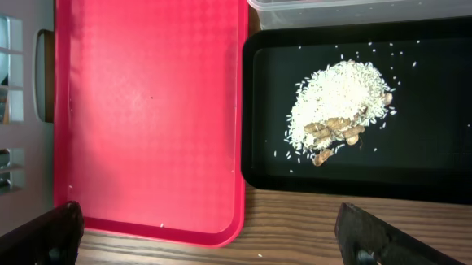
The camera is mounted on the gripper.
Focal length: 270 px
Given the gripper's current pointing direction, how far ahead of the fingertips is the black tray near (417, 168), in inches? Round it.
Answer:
Around 7 inches.
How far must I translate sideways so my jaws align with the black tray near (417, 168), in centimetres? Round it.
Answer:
Right 24 centimetres.
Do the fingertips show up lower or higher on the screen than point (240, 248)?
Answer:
Higher.
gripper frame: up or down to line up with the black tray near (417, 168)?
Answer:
Down.
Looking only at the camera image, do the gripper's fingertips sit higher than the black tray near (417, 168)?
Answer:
No.
